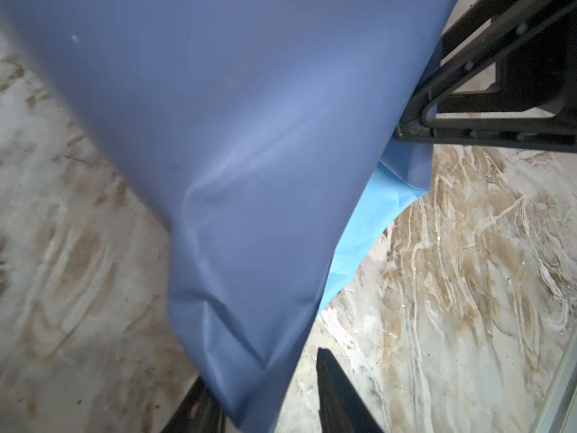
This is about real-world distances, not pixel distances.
Straight-line distance, the spot at x=130, y=359 to the spot at x=562, y=198?
Answer:
Close to 39.7 cm.
Which sits further from the lens, the spot at x=211, y=412 or the spot at x=391, y=314?
Answer:
It's the spot at x=391, y=314.
The spot at x=401, y=386 and the spot at x=130, y=359: which is further from the camera?
Answer:
That would be the spot at x=401, y=386.
Quick one: depth of the spot at x=523, y=134?
Answer:
I'd estimate 10.7 cm.
